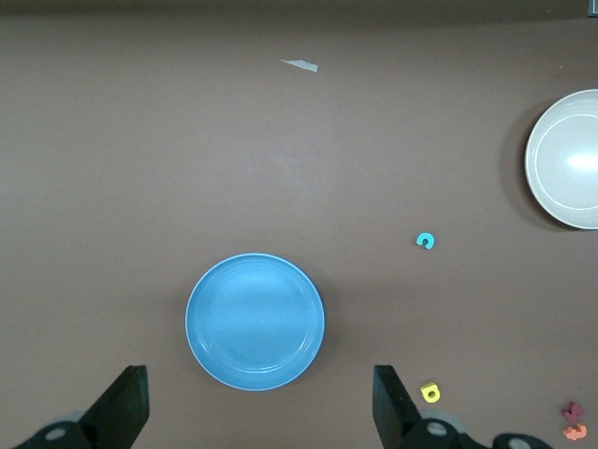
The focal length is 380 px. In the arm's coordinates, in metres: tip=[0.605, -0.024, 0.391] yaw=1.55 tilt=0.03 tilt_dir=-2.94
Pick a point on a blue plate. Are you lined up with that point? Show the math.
Blue plate: pixel (254, 321)
Going straight down, the gripper lands at: (281, 255)
Error right in the image ~ -0.040 m
Error up in the image ~ -0.095 m
Image right, in the arm's axes = (cos(yaw), sin(yaw)) = (cos(1.55), sin(1.55)) = (0.021, 1.000)
Image up, in the arm's axes = (-sin(yaw), cos(yaw)) = (-1.000, 0.021)
Move = error right * image right + error up * image up = -0.040 * (0.021, 1.000) + (-0.095) * (-1.000, 0.021) = (0.094, -0.042) m
Target = tip + move = (0.605, -0.024) + (0.094, -0.042) = (0.699, -0.066) m
Distance to move = sqrt(0.094**2 + (-0.042)**2) = 0.103 m
Lined up (within 0.02 m)? 0.103 >= 0.02, so no
